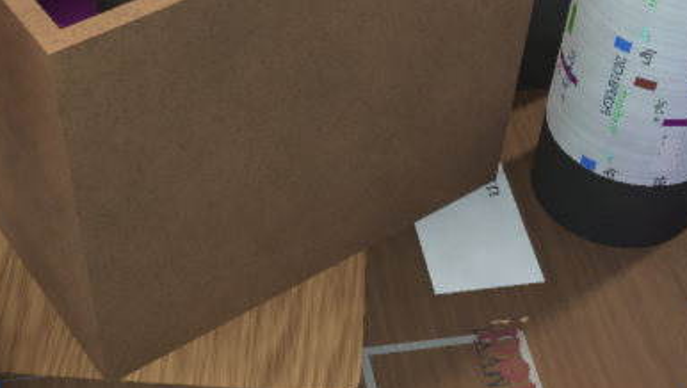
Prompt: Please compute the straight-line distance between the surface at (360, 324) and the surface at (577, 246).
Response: About 106 mm

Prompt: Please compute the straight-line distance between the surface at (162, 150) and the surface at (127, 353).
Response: About 101 mm

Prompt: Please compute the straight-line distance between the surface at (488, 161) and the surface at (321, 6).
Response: About 160 mm

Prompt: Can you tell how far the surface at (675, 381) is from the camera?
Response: About 483 mm

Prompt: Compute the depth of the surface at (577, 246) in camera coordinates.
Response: About 529 mm

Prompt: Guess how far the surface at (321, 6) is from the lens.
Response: About 402 mm

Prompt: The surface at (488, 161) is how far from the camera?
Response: About 537 mm

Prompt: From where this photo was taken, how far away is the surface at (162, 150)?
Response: About 398 mm

